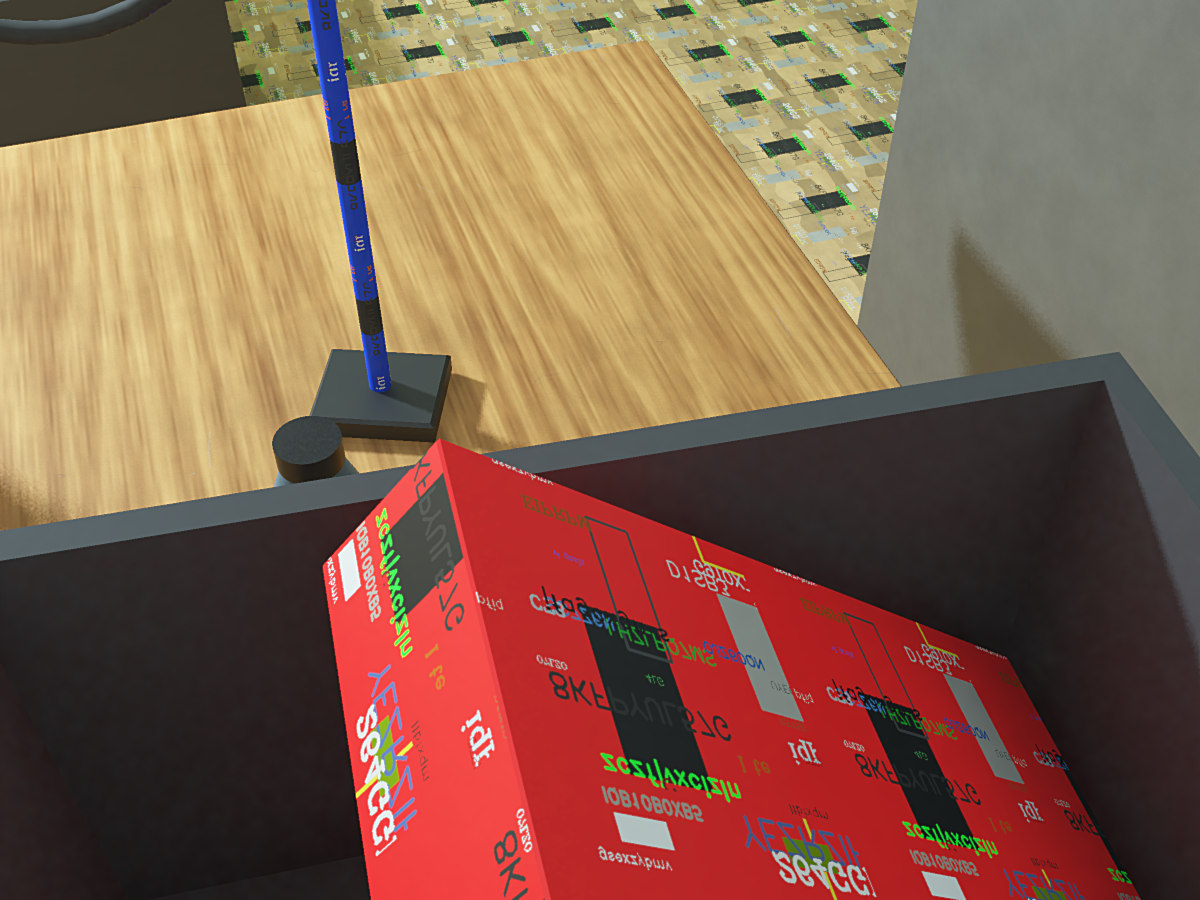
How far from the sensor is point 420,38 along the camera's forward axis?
109.02 inches

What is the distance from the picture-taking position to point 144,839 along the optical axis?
517 mm

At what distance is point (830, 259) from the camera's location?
88.40 inches

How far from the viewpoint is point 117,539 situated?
401mm

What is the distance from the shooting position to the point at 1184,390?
922mm

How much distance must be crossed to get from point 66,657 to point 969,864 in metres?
0.290

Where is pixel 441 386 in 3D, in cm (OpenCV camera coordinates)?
(-9.0, -3.6, 75.3)

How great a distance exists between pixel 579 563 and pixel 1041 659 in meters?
0.262

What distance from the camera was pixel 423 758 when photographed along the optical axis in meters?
0.307

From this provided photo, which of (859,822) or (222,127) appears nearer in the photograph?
(859,822)

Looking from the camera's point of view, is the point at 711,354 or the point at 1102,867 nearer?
the point at 1102,867

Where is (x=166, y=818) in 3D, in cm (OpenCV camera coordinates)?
(-16.7, 14.2, 51.0)

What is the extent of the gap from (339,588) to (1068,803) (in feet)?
0.880

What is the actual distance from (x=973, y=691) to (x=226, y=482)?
0.423 meters

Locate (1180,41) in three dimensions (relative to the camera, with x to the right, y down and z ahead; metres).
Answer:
(0.372, -0.262, 0.848)

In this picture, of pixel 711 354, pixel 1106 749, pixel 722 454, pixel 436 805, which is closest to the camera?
pixel 436 805

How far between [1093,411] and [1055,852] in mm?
150

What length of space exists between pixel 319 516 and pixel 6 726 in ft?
0.402

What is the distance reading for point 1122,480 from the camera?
0.452 metres

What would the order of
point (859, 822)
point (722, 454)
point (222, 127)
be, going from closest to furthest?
point (859, 822) → point (722, 454) → point (222, 127)

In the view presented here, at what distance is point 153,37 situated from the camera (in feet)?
6.728

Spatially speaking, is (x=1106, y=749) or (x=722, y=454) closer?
(x=722, y=454)

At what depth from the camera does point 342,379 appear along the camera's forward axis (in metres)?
0.755
